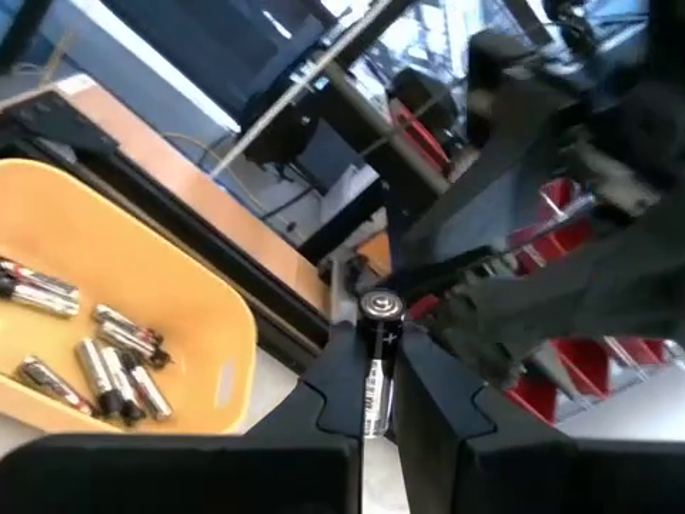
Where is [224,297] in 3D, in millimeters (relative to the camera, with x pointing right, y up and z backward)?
(-73, -25, -283)

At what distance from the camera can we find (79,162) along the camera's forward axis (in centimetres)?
33.6

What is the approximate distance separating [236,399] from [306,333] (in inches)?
6.78

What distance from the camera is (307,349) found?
0.392 m

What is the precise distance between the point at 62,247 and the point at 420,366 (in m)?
0.253

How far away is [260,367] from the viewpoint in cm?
35.6

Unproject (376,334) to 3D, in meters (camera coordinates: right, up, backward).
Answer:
(0.007, -0.016, -0.097)

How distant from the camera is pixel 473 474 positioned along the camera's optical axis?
0.176 ft

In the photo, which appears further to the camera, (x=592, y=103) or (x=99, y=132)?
(x=99, y=132)

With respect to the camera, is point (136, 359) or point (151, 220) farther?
point (151, 220)

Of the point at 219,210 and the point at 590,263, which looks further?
the point at 219,210

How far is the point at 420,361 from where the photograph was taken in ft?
0.266

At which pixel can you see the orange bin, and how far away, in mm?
[206, 306], 285 mm

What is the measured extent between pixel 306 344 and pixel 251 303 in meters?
0.062

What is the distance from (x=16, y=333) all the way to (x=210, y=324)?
0.338ft

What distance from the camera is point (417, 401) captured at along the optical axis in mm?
75

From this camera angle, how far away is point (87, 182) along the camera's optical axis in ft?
1.082

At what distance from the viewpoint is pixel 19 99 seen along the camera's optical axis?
32.2cm
